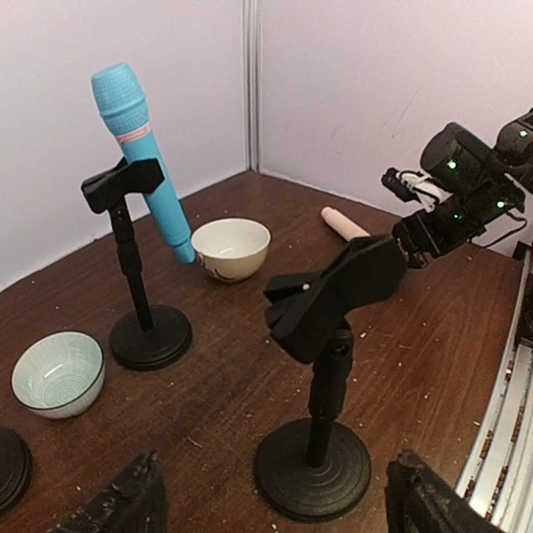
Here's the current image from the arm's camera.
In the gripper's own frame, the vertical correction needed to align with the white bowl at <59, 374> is 17.3 centimeters down.
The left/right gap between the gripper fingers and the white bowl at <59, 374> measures 25.3 centimeters left.
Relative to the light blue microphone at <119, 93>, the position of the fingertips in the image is lower.
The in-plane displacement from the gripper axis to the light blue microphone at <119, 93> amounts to 13.5 centimeters left and 11.6 centimeters up.
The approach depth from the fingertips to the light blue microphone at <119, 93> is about 25.2 centimeters.
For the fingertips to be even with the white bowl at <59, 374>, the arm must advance 23.3 centimeters.
